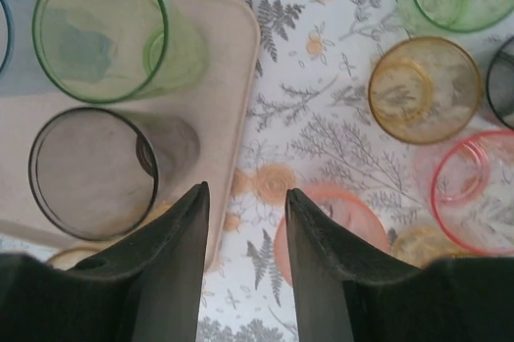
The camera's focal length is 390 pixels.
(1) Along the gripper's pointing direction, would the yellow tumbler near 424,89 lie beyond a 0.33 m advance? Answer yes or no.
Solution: No
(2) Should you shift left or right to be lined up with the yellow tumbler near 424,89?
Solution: The yellow tumbler near 424,89? right.
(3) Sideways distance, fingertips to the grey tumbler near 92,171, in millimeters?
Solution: Roughly 99 mm left.
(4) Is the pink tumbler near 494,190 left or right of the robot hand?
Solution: Right for the pink tumbler near 494,190.
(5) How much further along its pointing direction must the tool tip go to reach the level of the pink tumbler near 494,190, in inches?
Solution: The pink tumbler near 494,190: 4.2 in.
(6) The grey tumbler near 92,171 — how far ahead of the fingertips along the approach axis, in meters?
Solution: Estimated 0.062 m.
